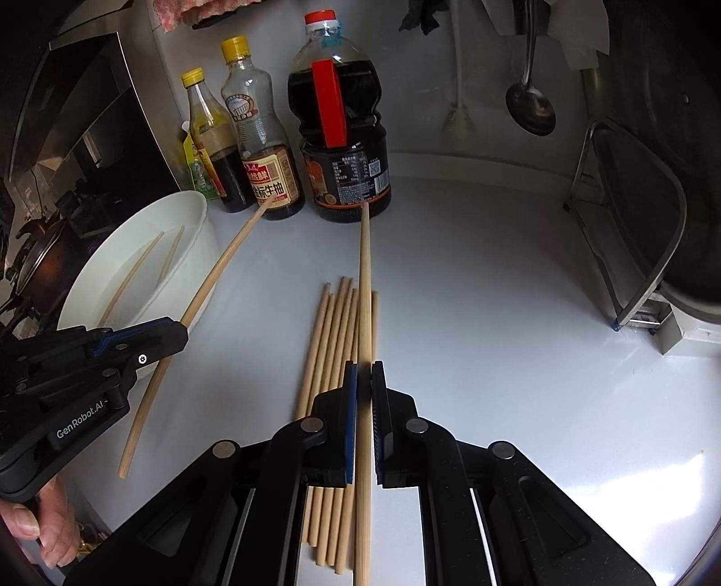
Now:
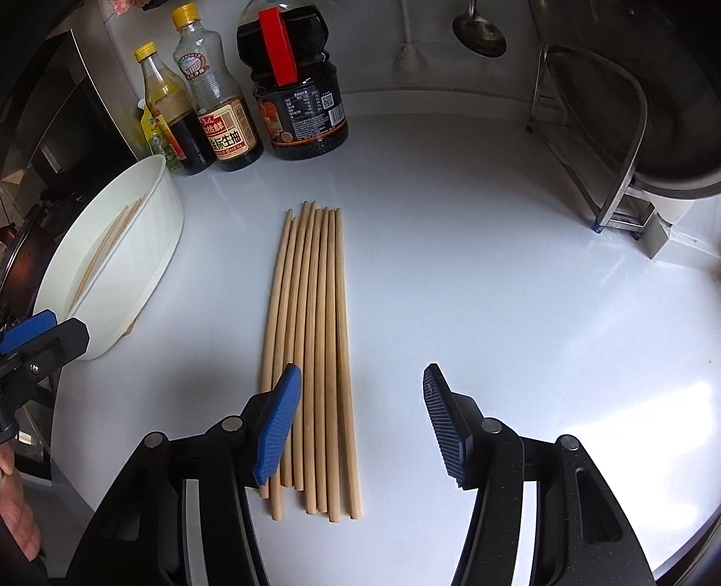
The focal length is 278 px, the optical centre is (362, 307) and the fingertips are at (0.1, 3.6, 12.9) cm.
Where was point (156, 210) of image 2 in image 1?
[196, 246]
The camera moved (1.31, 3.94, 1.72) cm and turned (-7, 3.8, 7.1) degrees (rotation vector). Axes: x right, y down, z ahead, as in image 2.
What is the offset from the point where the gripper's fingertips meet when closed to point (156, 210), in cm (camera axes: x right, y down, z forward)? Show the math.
In image 1: (196, 246)
Lens distortion: too large to triangulate
Depth ≈ 20.2 cm
Right of the camera ≈ -20.0 cm
Down from the camera ≈ -9.4 cm
Offset = (right, down, depth) - fingertips = (-20.0, -9.4, 20.2) - (0.1, 3.6, 12.9) = (-20.1, -13.0, 7.3) cm
Would the fingertips close on that exact spot? no
